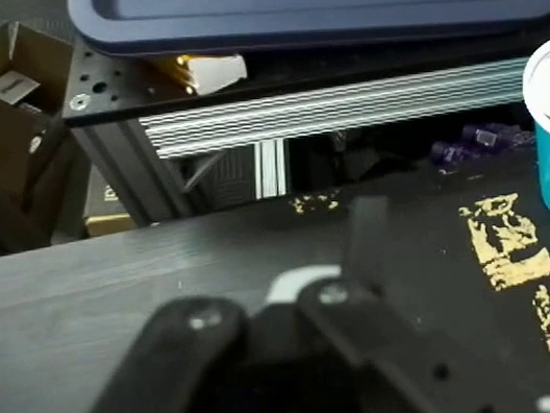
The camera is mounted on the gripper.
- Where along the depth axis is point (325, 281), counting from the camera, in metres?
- About 0.123 m
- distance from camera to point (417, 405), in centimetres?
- About 8.8 cm
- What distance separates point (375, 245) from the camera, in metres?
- About 0.135 m
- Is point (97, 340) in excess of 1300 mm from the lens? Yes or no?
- No
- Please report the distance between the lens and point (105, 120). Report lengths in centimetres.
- About 58.0 cm
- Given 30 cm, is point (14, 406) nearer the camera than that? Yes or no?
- No
